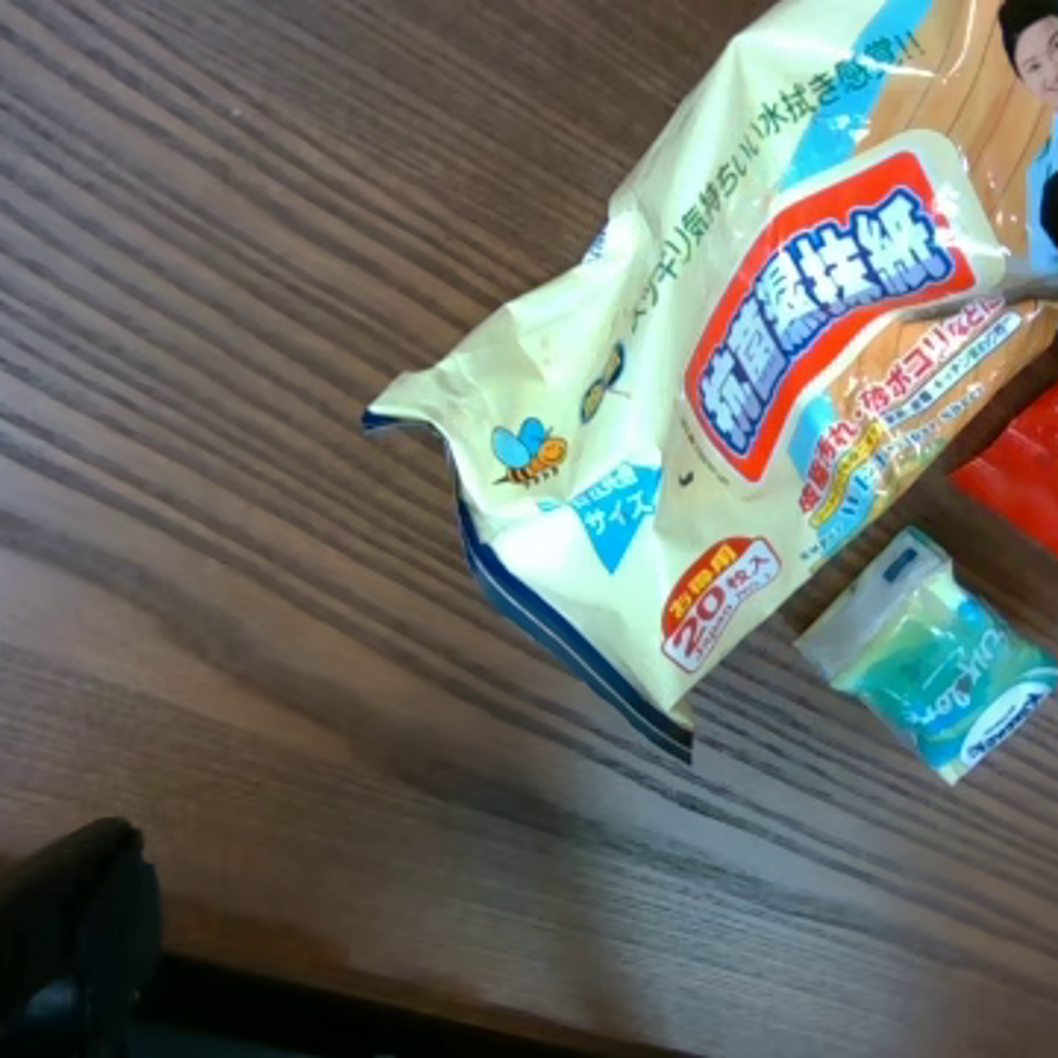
Prompt: is the small teal packet at pixel (927, 662) more than 10 centimeters across
Options: Yes | No
Response: No

Prompt: Keeping the camera still, which direction would the small teal packet at pixel (927, 662) have to move to be centred left-to-right in the image? Answer left or right.
Options: left | right
Response: left

